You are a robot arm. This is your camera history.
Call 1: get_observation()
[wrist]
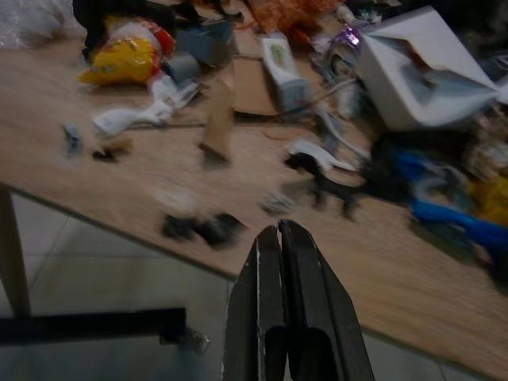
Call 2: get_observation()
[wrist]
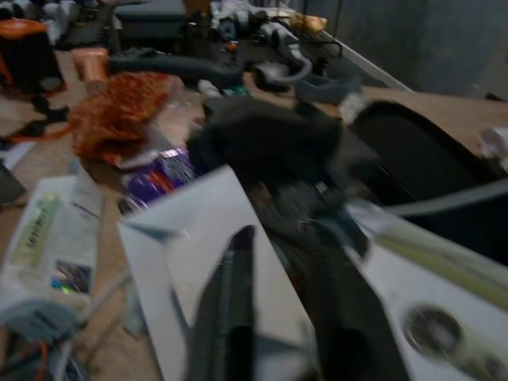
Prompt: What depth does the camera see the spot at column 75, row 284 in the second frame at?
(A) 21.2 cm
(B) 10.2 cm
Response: A

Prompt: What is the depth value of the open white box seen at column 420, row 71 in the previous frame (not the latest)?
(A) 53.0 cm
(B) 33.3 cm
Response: B

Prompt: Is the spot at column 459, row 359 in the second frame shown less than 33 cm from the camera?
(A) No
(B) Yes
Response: B

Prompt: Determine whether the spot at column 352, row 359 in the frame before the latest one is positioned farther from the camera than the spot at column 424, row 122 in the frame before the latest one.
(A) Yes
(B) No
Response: B

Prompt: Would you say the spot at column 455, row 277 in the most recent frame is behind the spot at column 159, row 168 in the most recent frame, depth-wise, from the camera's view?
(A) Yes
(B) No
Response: B

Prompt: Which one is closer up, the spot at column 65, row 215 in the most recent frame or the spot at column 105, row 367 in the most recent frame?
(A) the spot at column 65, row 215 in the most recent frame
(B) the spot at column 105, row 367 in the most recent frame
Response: B

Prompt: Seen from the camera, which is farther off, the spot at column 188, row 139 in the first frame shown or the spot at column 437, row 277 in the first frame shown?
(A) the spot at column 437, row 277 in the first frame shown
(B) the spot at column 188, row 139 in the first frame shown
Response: B

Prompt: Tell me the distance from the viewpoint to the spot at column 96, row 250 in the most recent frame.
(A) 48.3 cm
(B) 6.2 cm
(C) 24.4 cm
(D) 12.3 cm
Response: C

